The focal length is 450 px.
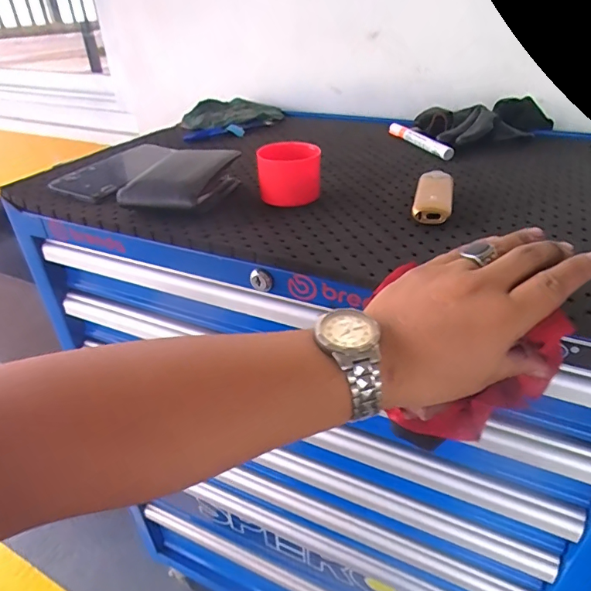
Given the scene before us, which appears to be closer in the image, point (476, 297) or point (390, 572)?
point (476, 297)

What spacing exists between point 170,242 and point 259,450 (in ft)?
0.75

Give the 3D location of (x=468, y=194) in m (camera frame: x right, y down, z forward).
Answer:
(0.179, -0.105, 0.470)

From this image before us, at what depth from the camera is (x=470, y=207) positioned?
44.8cm

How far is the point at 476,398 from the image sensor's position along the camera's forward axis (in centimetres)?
33.5

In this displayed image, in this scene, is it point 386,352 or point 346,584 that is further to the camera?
point 346,584

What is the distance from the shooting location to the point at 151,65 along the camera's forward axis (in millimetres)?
1098

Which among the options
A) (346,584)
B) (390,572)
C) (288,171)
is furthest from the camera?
(346,584)

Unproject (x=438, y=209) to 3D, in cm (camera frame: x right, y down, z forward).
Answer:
(12.9, -7.8, 40.7)

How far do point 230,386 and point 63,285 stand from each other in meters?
0.41

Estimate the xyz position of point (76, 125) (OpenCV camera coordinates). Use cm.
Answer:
(-55.9, -43.4, 115.8)

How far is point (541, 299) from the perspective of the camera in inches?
10.60

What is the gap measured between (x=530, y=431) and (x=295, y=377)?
0.758 ft

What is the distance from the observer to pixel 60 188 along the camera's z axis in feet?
1.67

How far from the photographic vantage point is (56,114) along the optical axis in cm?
123.5

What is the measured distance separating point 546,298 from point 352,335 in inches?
4.60

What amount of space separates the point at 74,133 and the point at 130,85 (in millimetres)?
215

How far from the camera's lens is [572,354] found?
1.011 feet

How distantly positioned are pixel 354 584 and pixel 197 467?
54.4 cm

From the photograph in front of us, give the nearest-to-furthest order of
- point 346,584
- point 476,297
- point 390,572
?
1. point 476,297
2. point 390,572
3. point 346,584

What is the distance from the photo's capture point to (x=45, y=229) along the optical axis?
0.51 metres

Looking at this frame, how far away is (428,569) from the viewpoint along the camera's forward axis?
554 mm

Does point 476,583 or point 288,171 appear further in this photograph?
point 476,583
